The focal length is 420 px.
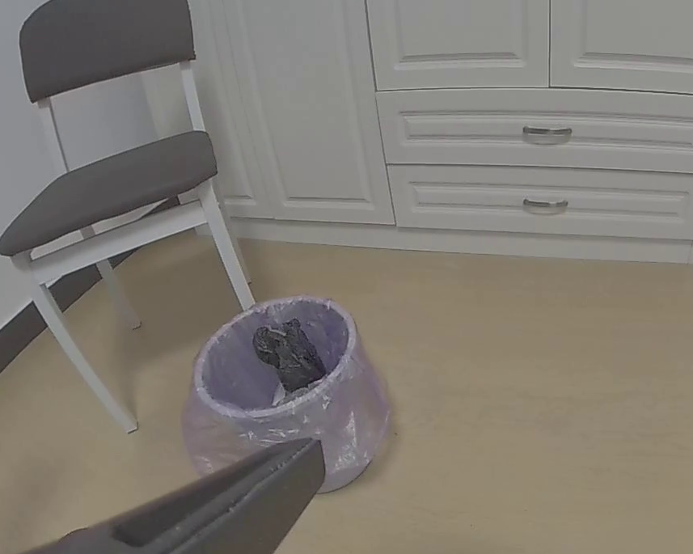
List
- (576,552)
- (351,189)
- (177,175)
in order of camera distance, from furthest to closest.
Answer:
(351,189), (177,175), (576,552)

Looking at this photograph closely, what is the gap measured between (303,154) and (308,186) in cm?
9.3

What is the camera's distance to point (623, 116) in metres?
0.695

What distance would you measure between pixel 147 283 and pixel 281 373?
35.90 inches

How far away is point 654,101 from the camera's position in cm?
64.6

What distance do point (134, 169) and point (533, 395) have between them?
0.825 meters

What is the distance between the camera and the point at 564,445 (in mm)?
590

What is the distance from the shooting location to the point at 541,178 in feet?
2.850

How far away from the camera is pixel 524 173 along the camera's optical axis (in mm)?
881

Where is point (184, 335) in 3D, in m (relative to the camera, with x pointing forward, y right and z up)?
(1.096, -0.410, -0.146)

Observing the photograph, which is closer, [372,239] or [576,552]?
[576,552]

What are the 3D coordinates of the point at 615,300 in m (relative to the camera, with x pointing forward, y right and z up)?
(0.807, 0.590, -0.065)

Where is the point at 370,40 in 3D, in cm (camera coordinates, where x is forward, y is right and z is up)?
(87.1, 2.6, 52.0)

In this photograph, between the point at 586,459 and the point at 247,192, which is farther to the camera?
the point at 247,192

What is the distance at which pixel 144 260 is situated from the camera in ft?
4.910

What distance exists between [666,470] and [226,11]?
1.354 m

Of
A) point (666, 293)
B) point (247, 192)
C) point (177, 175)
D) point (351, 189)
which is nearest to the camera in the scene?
point (177, 175)

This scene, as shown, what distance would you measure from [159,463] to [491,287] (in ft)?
2.606

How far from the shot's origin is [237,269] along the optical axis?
31.38 inches

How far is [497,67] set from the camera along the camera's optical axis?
77.5 cm

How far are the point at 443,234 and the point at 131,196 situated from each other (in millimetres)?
743

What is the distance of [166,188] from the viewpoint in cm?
66.4

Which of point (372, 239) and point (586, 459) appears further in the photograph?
point (372, 239)
